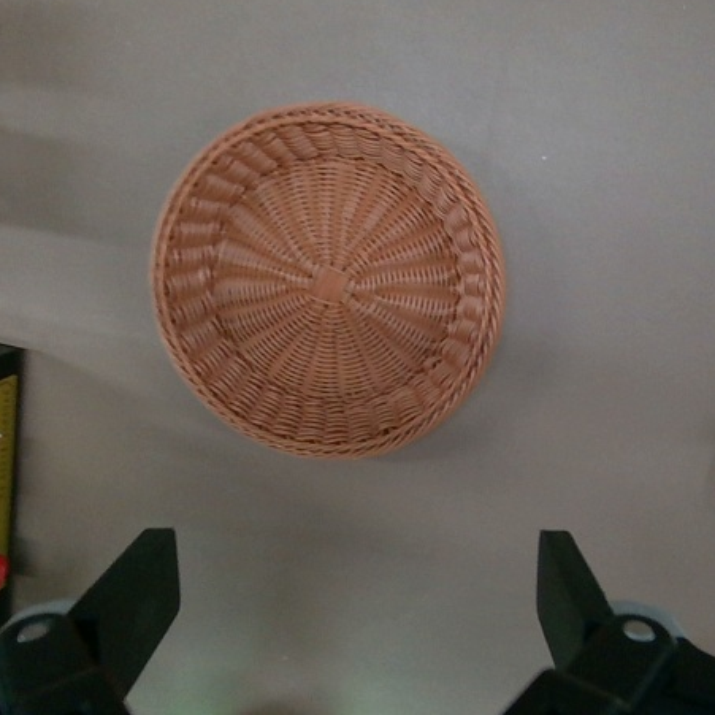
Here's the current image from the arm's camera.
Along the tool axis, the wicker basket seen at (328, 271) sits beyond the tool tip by 39.0 centimeters.
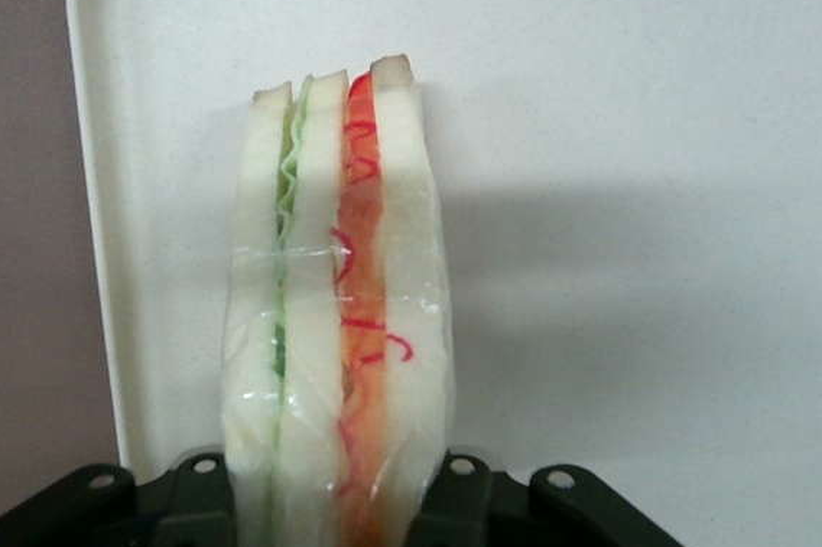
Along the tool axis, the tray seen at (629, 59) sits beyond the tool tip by 4.4 centimeters.
